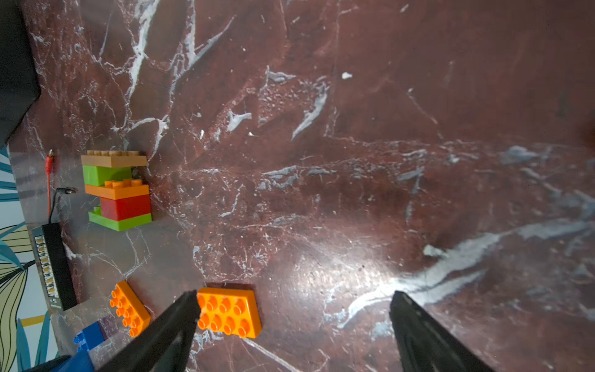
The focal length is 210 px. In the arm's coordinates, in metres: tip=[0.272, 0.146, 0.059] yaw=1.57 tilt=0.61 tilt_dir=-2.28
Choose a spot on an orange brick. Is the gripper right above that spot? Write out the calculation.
Orange brick: pixel (229, 312)
Spot straight below the gripper: (328, 259)
Error right in the picture ≈ -0.082 m
Error up in the picture ≈ -0.058 m
Picture right, in the arm's axes = (cos(yaw), sin(yaw)) = (cos(1.57), sin(1.57)) = (0.001, 1.000)
Picture up, in the arm's axes = (-sin(yaw), cos(yaw)) = (-1.000, 0.001)
Move = error right × picture right + error up × picture up = -0.082 × (0.001, 1.000) + (-0.058) × (-1.000, 0.001) = (0.058, -0.082) m
New position = tip + move = (0.272, 0.146) + (0.058, -0.082) = (0.330, 0.064) m
Length of the move = √(0.058² + (-0.082)²) = 0.100 m
Lined up (within 0.02 m)? 0.100 ≥ 0.02, so no
